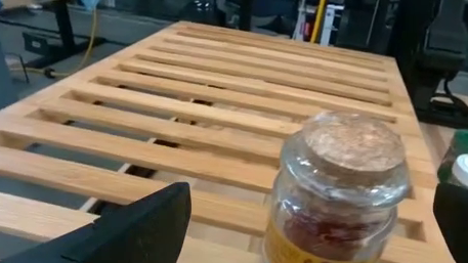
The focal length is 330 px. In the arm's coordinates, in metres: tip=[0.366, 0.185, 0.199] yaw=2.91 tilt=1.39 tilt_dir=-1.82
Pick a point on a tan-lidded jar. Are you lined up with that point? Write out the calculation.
Tan-lidded jar: pixel (340, 185)
Spot straight below the gripper: (306, 194)
Gap right in the picture ≈ 0.007 m
Gap up in the picture ≈ -0.010 m, ignoring height (the point only appears above the landing spot because of the viewpoint)
Picture right, in the arm's axes = (cos(yaw), sin(yaw)) = (cos(2.91), sin(2.91)) = (-0.973, 0.230)
Picture up, in the arm's axes = (-sin(yaw), cos(yaw)) = (-0.230, -0.973)
Move = gap right × picture right + gap up × picture up = 0.007 × (-0.973, 0.230) + (-0.010) × (-0.230, -0.973) = (-0.005, 0.011) m
Goal = tip + move = (0.366, 0.185) + (-0.005, 0.011) = (0.361, 0.196) m
Length of the move = √((-0.005)² + 0.011²) = 0.012 m
Lined up (within 0.02 m)? 0.012 < 0.02, so yes
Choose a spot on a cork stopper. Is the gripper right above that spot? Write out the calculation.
Cork stopper: pixel (356, 151)
Spot straight below the gripper: (306, 194)
Gap right in the picture ≈ 0.011 m
Gap up in the picture ≈ -0.006 m, ignoring height (the point only appears above the landing spot because of the viewpoint)
Picture right, in the arm's axes = (cos(yaw), sin(yaw)) = (cos(2.91), sin(2.91)) = (-0.973, 0.230)
Picture up, in the arm's axes = (-sin(yaw), cos(yaw)) = (-0.230, -0.973)
Move = gap right × picture right + gap up × picture up = 0.011 × (-0.973, 0.230) + (-0.006) × (-0.230, -0.973) = (-0.009, 0.008) m
Goal = tip + move = (0.366, 0.185) + (-0.009, 0.008) = (0.357, 0.193) m
Length of the move = √((-0.009)² + 0.008²) = 0.012 m
Lined up (within 0.02 m)? 0.012 < 0.02, so yes
